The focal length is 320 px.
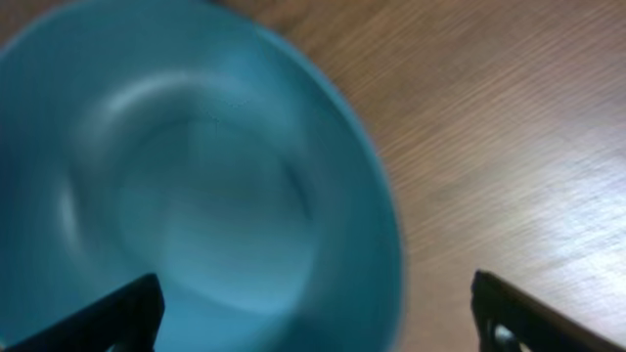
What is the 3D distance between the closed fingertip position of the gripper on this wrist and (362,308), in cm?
6.4

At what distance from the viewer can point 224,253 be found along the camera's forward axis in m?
0.173

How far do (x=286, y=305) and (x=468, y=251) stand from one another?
0.095m

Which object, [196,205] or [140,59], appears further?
[196,205]

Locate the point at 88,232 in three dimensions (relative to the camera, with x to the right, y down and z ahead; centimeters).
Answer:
(-13.0, 3.4, 18.5)

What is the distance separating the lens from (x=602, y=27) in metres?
0.120

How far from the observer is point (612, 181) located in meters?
0.126

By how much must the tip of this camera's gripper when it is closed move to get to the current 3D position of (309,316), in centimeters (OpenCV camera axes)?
(0.0, 3.8, 6.8)

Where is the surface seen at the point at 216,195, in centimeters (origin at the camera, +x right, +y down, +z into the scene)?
(-4.9, 1.1, 16.8)

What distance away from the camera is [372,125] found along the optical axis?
145mm

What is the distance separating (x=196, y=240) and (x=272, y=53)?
0.352 feet

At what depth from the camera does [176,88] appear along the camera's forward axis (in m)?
0.159

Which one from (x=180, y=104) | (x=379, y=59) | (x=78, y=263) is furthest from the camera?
(x=78, y=263)

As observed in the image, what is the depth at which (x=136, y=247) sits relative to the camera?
186 millimetres

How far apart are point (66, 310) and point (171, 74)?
0.474 ft

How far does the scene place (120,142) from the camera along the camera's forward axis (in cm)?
17.3

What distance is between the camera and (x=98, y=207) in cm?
18.3

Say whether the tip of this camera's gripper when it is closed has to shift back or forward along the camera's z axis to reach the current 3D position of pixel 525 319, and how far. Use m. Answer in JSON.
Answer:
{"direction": "back", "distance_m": 0.024}

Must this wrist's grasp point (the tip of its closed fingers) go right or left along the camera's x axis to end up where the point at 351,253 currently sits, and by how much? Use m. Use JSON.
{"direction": "right", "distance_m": 0.020}

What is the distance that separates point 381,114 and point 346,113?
0.63 inches

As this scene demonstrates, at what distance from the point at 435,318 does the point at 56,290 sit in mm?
203

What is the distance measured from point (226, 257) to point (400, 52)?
0.135 m

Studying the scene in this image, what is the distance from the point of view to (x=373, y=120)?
0.145 meters

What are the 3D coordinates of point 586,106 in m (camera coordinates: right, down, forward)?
(0.109, -0.027, 0.124)

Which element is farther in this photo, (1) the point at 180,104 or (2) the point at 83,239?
(2) the point at 83,239

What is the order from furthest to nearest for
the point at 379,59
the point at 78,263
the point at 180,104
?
the point at 78,263 → the point at 180,104 → the point at 379,59
